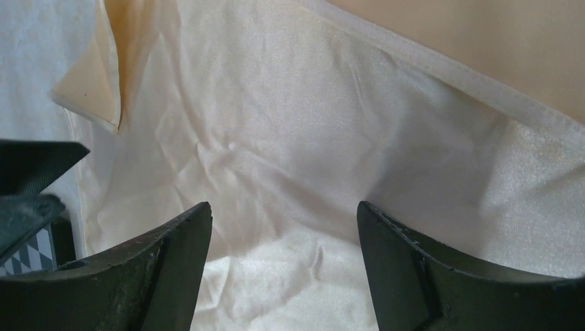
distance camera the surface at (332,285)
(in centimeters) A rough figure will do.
17
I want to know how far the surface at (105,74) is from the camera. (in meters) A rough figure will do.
0.25
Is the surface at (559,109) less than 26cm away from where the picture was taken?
yes
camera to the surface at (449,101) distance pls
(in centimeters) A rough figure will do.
12
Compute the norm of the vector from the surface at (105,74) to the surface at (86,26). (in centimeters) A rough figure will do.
5
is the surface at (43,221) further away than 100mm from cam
yes
